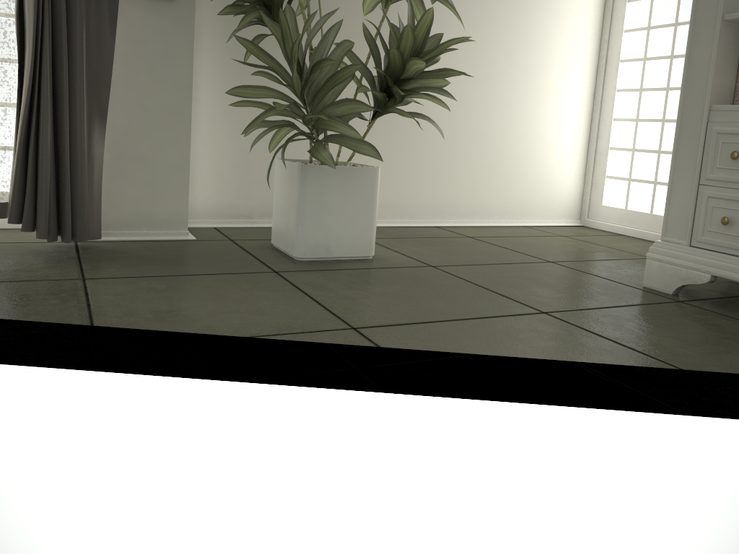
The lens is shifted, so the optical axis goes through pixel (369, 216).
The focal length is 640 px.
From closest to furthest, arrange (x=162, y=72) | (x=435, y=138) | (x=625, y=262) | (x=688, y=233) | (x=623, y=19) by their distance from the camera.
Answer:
(x=688, y=233) < (x=162, y=72) < (x=625, y=262) < (x=435, y=138) < (x=623, y=19)

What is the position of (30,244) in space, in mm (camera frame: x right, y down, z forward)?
(-1214, 98, 2283)

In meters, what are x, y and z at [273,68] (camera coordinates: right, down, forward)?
(-0.33, -0.51, 2.17)

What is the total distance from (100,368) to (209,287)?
45 cm

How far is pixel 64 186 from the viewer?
2.12m

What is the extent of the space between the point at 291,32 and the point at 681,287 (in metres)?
1.61

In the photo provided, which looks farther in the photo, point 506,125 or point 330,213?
point 506,125

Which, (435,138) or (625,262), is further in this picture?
(435,138)

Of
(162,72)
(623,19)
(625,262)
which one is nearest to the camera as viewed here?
(162,72)

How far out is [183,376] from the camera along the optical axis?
1462 millimetres

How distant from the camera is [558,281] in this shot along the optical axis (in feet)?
7.52

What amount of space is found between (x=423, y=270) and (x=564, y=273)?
0.57 meters

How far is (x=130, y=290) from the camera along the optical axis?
1778mm

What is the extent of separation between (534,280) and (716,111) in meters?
0.82

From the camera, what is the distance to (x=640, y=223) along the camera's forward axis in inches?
141

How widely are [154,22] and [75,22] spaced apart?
0.38 meters

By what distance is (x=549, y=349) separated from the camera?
5.01ft

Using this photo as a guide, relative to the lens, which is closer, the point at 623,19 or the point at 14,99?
the point at 14,99

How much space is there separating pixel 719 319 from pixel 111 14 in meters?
2.22

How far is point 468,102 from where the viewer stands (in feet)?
11.4

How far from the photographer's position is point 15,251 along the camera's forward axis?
84.8 inches

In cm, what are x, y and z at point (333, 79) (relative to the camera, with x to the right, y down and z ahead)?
(-12, -46, 216)

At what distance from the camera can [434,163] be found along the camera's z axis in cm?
344
